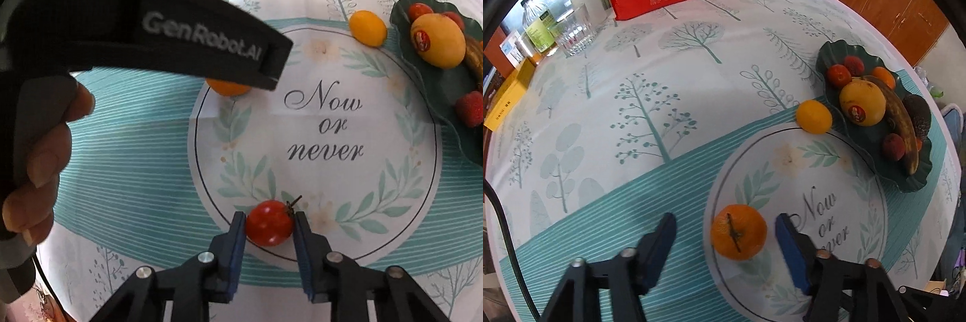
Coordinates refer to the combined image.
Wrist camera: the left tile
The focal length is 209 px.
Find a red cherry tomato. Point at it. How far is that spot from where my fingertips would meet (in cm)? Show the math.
Where the fingertips would meet: at (270, 220), depth ≈ 12.9 cm
Red cherry tomato: at (269, 222), depth ≈ 11.1 cm
Forward = object depth − fingertip depth = 11.1 − 12.9 = -1.8 cm
Right of the fingertips ≈ -0.1 cm
Down from the fingertips ≈ -0.4 cm
Total distance = √(forward² + right² + down²) = √((-1.8)² + (-0.1)² + (-0.4)²) = 1.8 cm
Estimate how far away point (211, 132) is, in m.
0.15
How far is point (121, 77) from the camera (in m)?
0.18
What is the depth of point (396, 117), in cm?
13.7
